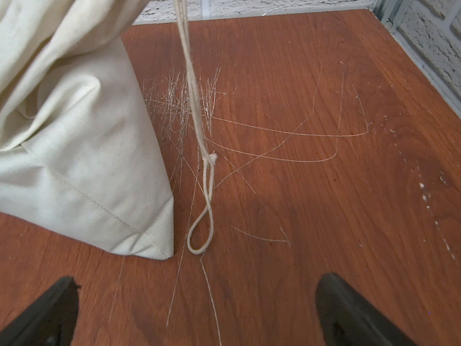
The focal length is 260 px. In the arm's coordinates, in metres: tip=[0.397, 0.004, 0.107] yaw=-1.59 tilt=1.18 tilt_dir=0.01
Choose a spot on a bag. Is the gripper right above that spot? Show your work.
Bag: pixel (33, 130)
Where the gripper would land: (211, 333)
Offset right in the picture: about -0.083 m
Offset up in the picture: about 0.065 m
Picture right, in the arm's axes = (cos(yaw), sin(yaw)) = (cos(-1.59), sin(-1.59)) = (-0.019, -1.000)
Picture up, in the arm's axes = (-sin(yaw), cos(yaw)) = (1.000, -0.019)
Move = offset right * picture right + offset up * picture up = -0.083 * (-0.019, -1.000) + 0.065 * (1.000, -0.019) = (0.067, 0.082) m
Target = tip + move = (0.397, 0.004) + (0.067, 0.082) = (0.464, 0.086) m
Distance to move = sqrt(0.067^2 + 0.082^2) = 0.106 m
Lined up (within 0.02 m)? 0.106 >= 0.02, so no
